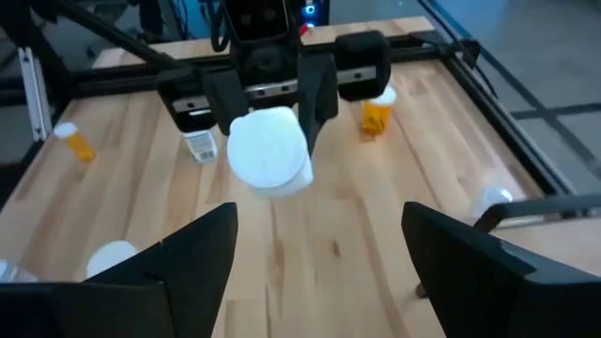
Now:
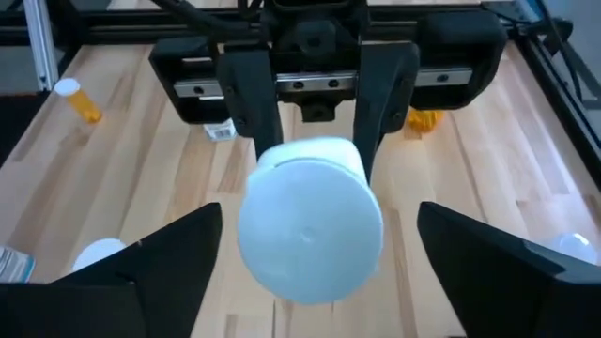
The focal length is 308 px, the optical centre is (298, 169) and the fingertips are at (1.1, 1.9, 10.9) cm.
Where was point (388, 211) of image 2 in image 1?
[355, 199]
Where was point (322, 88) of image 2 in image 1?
[277, 93]
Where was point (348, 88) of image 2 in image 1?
[295, 91]
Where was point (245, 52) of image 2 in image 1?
[221, 72]
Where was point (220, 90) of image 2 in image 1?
[207, 103]
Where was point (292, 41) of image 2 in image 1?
[252, 63]
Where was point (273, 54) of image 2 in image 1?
[241, 74]
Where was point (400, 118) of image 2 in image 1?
[332, 106]
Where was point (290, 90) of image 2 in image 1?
[256, 97]
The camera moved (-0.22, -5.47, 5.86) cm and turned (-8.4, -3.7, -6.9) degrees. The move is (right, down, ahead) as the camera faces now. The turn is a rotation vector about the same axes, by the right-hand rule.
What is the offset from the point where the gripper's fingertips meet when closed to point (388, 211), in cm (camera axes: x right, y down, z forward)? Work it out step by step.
Match in image 1: (355, 199)
Lens distortion: small
With the camera's turn undone = (355, 199) rotated by (8.4, 3.7, 6.9) degrees = (374, 162)
Parallax in y = 162 - 211 = -49 px
Pixels from centre = 162 - 169 = -7 px
Depth = (focal length × move down - pixels from centre × move ahead) / parallax = (308 × (-5.47) - (-7) × 5.86) / (-49) = (-1684.76 - (-41.02)) / (-49) = -1643.74 / (-49) = 33.5 cm
Right of the camera = (x - centre x) × depth / focal length = (388 - 298) × 33.5 / 308 = 9.8 cm
Down from the camera = (y - centre y) × depth / focal length = (211 - 169) × 33.5 / 308 = 4.6 cm
From the fingertips = (right, down, depth) - fingertips = (9.8, 4.6, 33.5) - (1.1, 1.9, 10.9) = (8.7, 2.7, 22.6) cm
Between the fingers? no
